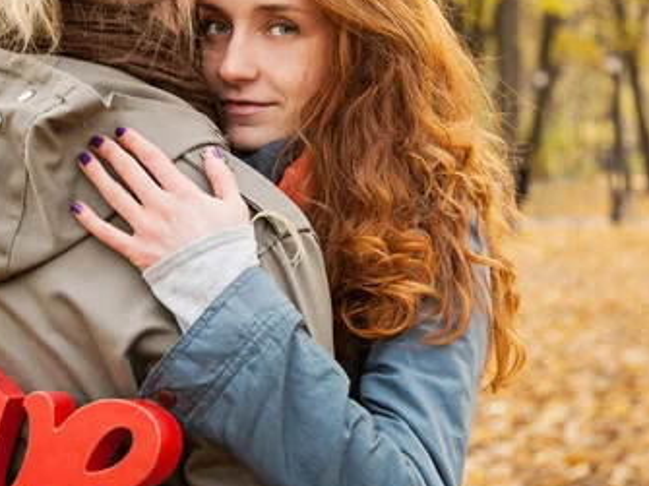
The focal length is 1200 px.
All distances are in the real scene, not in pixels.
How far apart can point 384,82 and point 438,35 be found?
0.55ft

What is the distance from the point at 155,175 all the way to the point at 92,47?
239 millimetres

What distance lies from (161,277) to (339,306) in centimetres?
45

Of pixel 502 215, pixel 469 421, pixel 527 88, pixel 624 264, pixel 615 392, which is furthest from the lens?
pixel 527 88

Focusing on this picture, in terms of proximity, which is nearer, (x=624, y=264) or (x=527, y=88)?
(x=624, y=264)

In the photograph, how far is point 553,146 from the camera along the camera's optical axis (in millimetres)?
39882

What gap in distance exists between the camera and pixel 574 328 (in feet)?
38.5

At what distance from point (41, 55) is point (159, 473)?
688 mm

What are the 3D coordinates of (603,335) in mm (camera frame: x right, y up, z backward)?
(2565, -852, -11273)

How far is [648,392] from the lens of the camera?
898 centimetres

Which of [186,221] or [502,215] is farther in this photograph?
[502,215]

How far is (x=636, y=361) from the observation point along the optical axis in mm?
10030

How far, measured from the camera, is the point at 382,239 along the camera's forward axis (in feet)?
6.80

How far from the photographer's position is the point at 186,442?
1.79m

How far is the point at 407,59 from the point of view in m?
2.22

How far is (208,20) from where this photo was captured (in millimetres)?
2216

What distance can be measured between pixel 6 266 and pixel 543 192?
30672mm

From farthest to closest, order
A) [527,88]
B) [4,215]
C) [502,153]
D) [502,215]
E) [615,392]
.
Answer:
1. [527,88]
2. [615,392]
3. [502,153]
4. [502,215]
5. [4,215]

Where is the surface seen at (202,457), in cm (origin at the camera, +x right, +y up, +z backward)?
(-18, -32, -176)

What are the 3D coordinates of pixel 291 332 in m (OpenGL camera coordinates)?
(-0.05, -0.13, -1.75)

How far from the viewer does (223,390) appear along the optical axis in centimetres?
172

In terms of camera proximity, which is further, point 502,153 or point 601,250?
point 601,250

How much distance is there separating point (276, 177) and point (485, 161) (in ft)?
1.47
